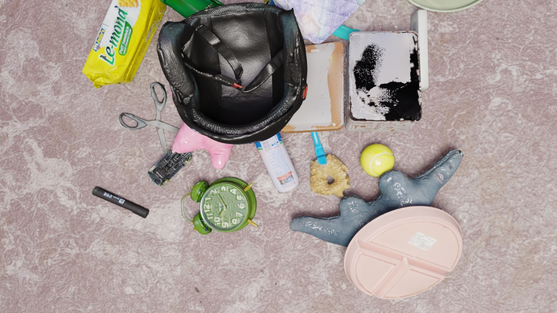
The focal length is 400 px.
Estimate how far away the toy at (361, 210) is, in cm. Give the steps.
Edge pixels: (296, 231), (461, 151)
Real span ≈ 35.4 cm
Apparent span = sqrt((461 - 296)^2 + (231 - 151)^2) = 183 px
Depth = focal length * real span / apparent span = 400 * 35.4 / 183 = 77.4 cm
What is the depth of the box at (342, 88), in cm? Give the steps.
Edge pixels: (288, 121), (415, 121)
Real span ≈ 24.0 cm
Apparent span = 415 - 288 = 127 px
Depth = focal length * real span / apparent span = 400 * 24.0 / 127 = 75.6 cm
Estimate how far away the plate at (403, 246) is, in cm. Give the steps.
Edge pixels: (345, 252), (461, 252)
Real span ≈ 21.7 cm
Apparent span = 461 - 345 = 116 px
Depth = focal length * real span / apparent span = 400 * 21.7 / 116 = 74.8 cm
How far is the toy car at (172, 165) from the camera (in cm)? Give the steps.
Edge pixels: (156, 184), (190, 152)
Real span ≈ 10.0 cm
Apparent span = sqrt((190 - 156)^2 + (184 - 152)^2) = 47 px
Depth = focal length * real span / apparent span = 400 * 10.0 / 47 = 85.1 cm
